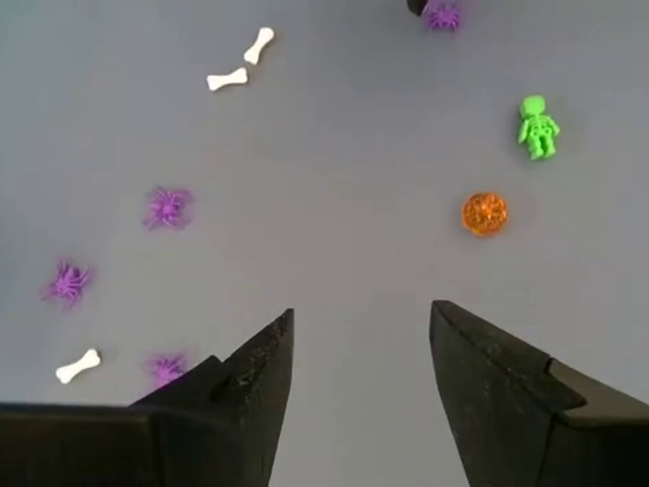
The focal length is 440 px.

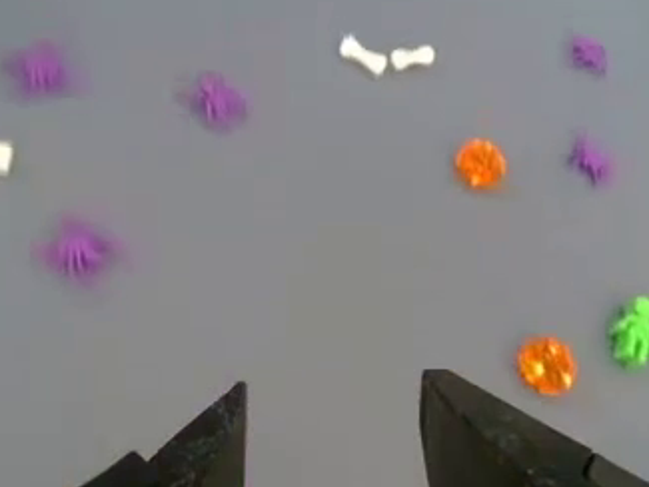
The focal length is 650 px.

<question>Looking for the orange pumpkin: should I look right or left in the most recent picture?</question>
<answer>right</answer>
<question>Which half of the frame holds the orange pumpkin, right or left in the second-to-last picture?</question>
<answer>right</answer>
